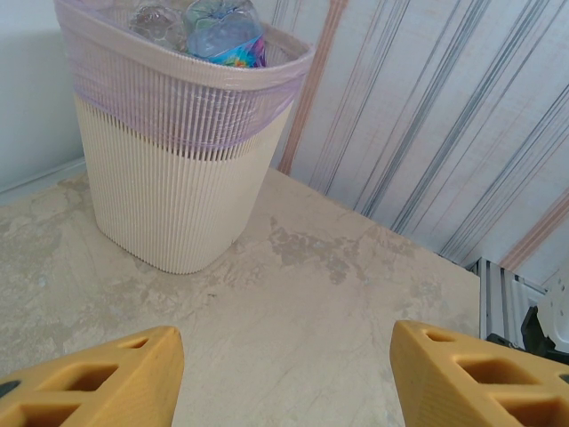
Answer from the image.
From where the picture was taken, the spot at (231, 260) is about 53.5 cm away.
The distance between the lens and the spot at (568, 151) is 58.1 cm.
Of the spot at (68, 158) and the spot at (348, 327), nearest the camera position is the spot at (348, 327).
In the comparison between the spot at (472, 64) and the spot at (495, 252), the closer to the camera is the spot at (472, 64).
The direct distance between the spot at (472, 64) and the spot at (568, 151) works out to 21.9 cm.
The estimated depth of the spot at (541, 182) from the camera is 61.8 cm.
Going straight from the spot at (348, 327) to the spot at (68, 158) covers 59.7 cm.
